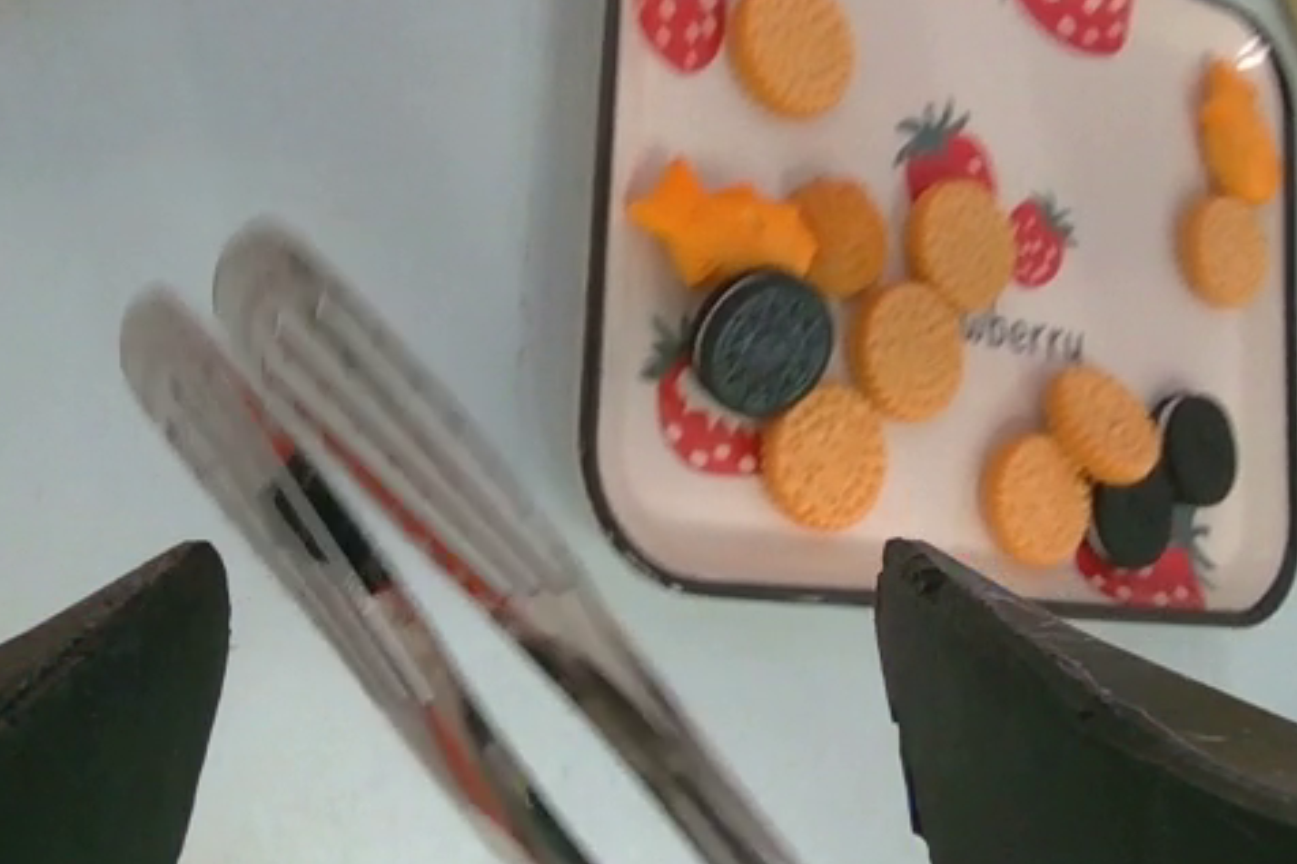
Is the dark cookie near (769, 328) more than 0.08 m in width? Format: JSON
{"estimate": false}

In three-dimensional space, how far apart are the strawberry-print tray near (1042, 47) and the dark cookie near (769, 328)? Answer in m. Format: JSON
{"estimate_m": 0.20}

